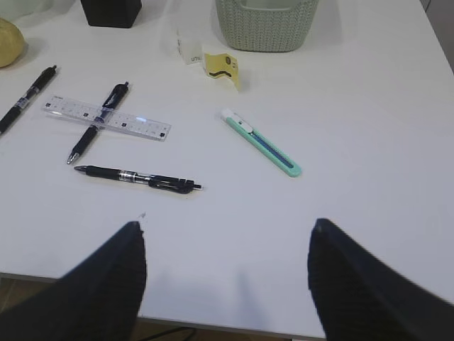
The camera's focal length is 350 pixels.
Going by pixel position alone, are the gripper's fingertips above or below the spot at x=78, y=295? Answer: above
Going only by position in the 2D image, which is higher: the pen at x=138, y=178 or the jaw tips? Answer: the pen at x=138, y=178
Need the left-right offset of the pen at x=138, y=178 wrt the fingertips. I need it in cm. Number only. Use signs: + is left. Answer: 9.2
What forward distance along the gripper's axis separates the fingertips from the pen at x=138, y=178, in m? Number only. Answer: 0.246
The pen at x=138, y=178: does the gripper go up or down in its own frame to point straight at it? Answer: down
